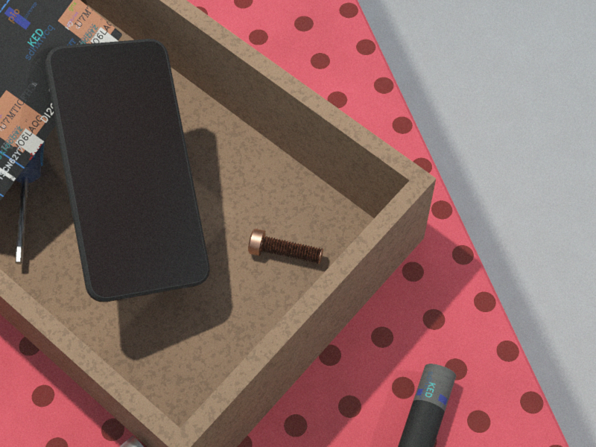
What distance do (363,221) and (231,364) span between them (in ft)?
0.391

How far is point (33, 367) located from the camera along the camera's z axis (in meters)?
0.608

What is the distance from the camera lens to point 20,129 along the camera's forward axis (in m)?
0.590

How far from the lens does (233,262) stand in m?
0.632

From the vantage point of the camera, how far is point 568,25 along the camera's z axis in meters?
1.575

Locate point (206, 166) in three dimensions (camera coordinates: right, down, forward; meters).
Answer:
(-0.057, -0.036, 0.661)

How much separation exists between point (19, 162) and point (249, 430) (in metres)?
0.198

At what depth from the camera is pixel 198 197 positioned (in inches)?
25.65

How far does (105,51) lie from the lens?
591 mm

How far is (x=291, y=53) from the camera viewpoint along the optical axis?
702 millimetres

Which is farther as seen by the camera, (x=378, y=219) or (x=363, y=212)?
(x=363, y=212)

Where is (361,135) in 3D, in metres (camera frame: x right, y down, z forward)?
(0.035, -0.048, 0.585)

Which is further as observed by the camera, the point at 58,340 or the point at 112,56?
the point at 112,56

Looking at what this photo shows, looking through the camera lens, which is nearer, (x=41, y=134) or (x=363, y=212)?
(x=41, y=134)

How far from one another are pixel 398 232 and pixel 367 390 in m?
0.093

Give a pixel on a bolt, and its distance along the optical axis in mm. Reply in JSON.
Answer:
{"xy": [282, 247], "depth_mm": 623}

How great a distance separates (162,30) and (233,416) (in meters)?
0.255

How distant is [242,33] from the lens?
27.93 inches
